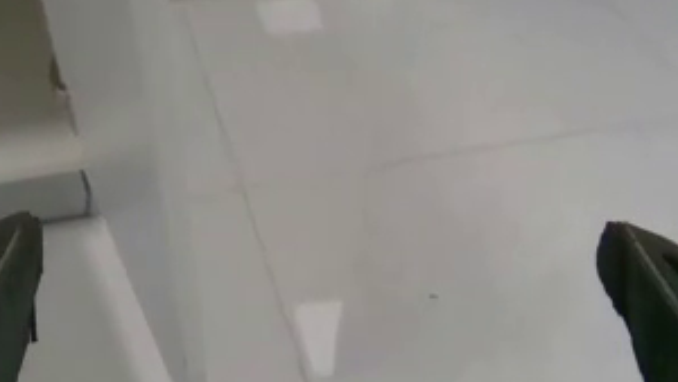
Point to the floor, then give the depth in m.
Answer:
(500, 306), 0.896 m

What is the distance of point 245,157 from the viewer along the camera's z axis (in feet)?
3.472

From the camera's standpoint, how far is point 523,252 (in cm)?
96.1

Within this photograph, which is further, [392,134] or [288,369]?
[392,134]

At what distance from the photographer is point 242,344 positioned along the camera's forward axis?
2.714 feet

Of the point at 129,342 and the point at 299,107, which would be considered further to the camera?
the point at 299,107

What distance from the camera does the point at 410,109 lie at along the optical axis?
115.4 centimetres

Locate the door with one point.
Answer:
[143, 123]

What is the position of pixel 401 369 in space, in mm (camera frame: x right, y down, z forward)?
(69, 201, 823)

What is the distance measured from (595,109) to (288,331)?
0.622 m

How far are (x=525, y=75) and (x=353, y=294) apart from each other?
20.99 inches

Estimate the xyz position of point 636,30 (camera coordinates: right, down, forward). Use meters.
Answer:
(0.502, -0.269, 1.340)

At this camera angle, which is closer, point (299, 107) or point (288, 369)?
point (288, 369)

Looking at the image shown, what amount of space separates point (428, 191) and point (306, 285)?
237mm

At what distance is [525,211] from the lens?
1011 mm

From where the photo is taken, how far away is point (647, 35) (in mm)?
1330

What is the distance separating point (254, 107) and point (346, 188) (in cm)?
22.0

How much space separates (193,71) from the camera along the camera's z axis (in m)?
1.198

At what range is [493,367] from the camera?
2.732ft
